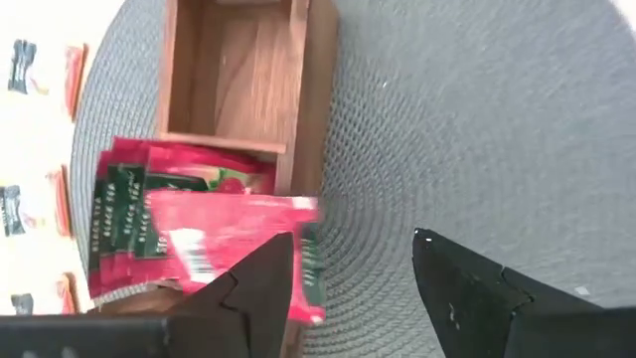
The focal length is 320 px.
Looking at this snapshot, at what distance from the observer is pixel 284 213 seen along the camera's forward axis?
132 mm

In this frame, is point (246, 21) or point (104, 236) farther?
point (246, 21)

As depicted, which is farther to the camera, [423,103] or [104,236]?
[423,103]

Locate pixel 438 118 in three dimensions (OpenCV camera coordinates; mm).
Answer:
(65, -35, 176)

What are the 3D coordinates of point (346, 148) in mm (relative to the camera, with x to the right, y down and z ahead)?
(15, -20, 191)

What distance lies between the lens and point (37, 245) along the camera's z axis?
0.27m

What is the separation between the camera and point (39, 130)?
263 mm

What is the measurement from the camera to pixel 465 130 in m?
0.17

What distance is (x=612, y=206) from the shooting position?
0.15 m

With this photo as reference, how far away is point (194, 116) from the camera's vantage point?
7.09 inches

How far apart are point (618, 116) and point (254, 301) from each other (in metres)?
0.19

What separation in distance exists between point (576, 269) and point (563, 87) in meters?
0.09

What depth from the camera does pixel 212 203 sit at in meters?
0.14

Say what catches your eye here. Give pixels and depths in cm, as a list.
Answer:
- top packet [239, 231]: 13.6 cm
- tray [234, 80]: 19.1 cm

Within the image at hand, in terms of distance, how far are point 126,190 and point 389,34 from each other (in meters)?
0.16

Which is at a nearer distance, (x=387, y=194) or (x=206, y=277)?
(x=206, y=277)

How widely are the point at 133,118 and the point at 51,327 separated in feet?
0.77

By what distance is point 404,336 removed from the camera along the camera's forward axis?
188mm
